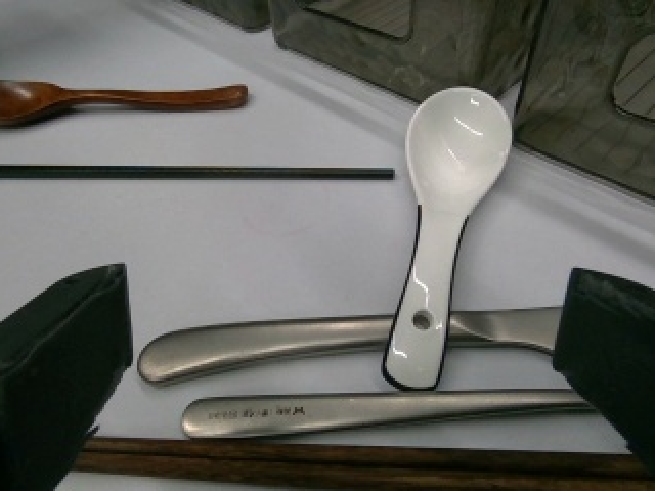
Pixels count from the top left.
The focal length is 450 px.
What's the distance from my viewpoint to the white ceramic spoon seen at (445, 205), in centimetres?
16.9 cm
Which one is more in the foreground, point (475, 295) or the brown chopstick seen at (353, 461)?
the brown chopstick seen at (353, 461)
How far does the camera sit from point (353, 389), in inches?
5.4 in
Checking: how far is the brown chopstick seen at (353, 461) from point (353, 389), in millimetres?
22 mm
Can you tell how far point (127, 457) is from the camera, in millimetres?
124 mm
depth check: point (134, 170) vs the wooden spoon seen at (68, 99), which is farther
the wooden spoon seen at (68, 99)
